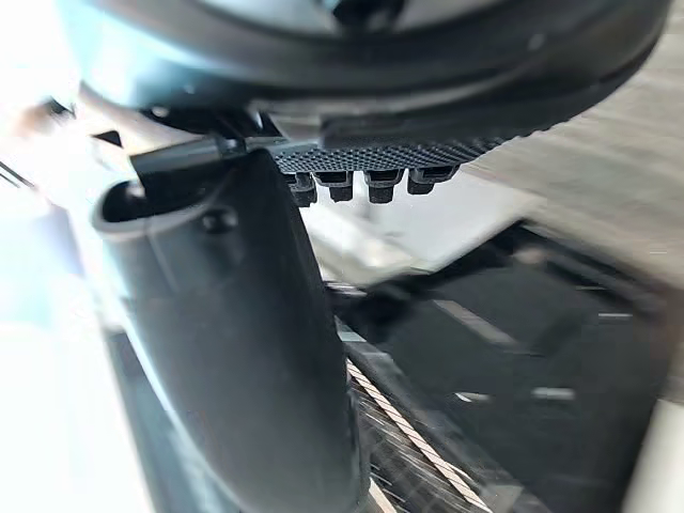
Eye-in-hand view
Operator: What is the distance between the camera and the surface at (556, 221)?
Robot: about 717 millimeters
Operator: Find the distance between the surface at (199, 149) and the camera.
Robot: about 48 millimeters
Operator: Find the depth of the surface at (125, 235).
Robot: about 43 millimeters
Operator: What is the depth value of the surface at (302, 466)?
Robot: about 67 millimeters
Operator: Judging by depth only, is the surface at (398, 159) nearer to the viewer than the surface at (308, 407)?
Robot: no
Operator: the depth at the surface at (337, 391)?
Robot: about 72 millimeters
Operator: how far between the surface at (556, 221) and the surface at (308, 407)
Robot: about 811 millimeters
Operator: Find the real distance, not the image one, between the surface at (398, 159) and the surface at (302, 466).
Robot: about 74 millimeters
